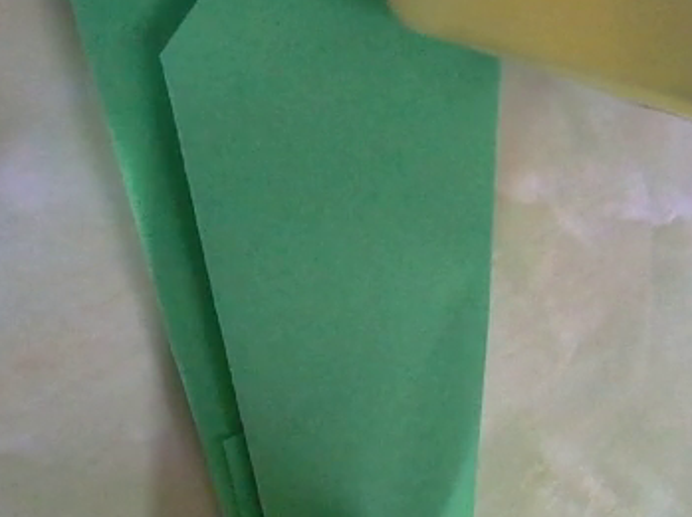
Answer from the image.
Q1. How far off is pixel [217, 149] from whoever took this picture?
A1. 8.2 centimeters

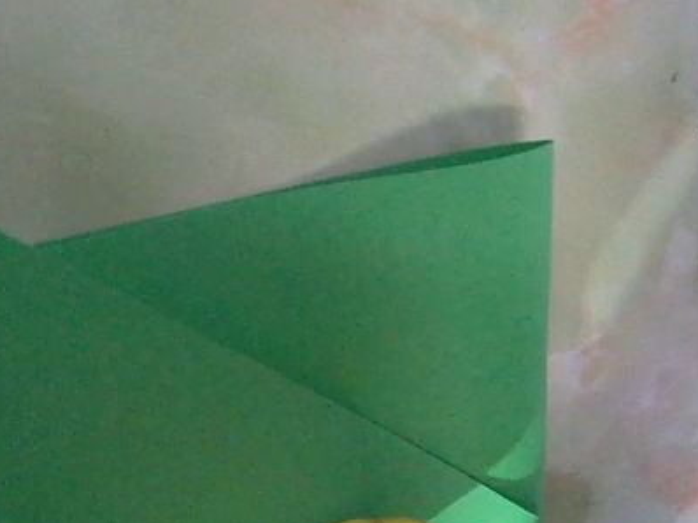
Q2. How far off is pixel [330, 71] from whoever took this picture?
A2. 7.7 centimeters

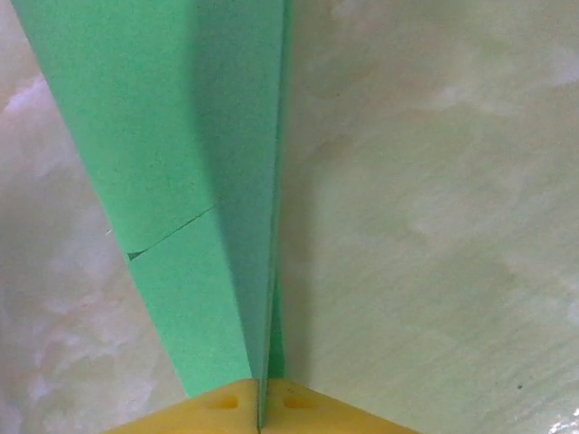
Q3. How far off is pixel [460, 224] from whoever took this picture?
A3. 10.4 centimeters

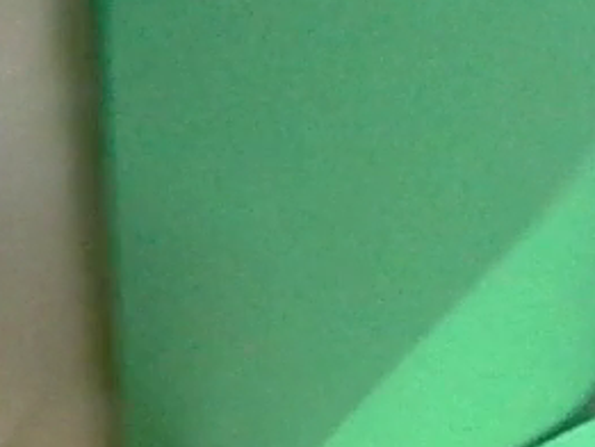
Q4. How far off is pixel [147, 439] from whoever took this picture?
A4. 8.9 centimeters

